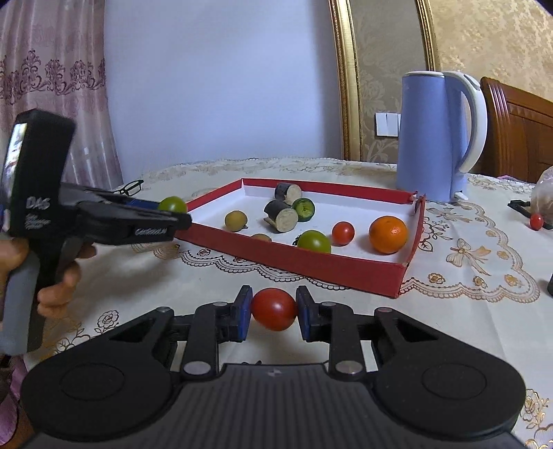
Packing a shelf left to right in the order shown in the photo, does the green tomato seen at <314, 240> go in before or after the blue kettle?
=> before
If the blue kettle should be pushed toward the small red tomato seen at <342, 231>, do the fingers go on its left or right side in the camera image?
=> right
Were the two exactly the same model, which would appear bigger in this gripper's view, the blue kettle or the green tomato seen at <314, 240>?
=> the green tomato
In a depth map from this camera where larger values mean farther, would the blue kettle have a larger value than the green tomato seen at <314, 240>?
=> yes
